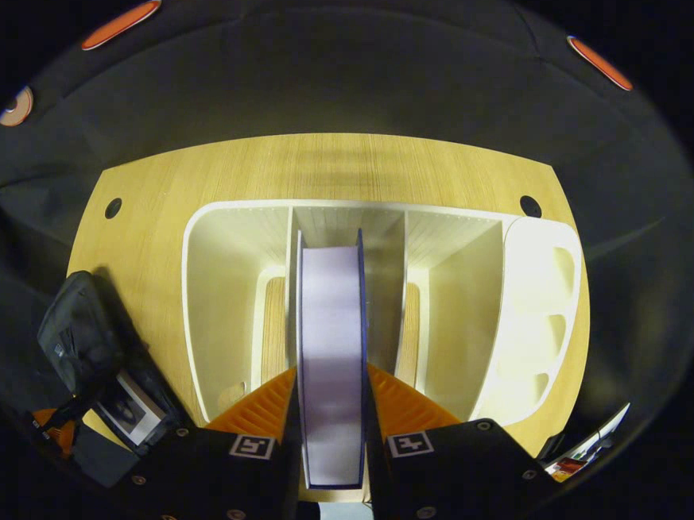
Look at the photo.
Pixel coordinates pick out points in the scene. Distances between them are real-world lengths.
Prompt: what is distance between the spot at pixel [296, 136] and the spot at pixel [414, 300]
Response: 0.36 m.

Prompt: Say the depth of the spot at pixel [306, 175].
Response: 0.38 m.

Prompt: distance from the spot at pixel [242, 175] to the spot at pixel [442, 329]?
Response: 0.39 m.

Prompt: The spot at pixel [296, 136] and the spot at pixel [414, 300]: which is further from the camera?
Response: The spot at pixel [296, 136].

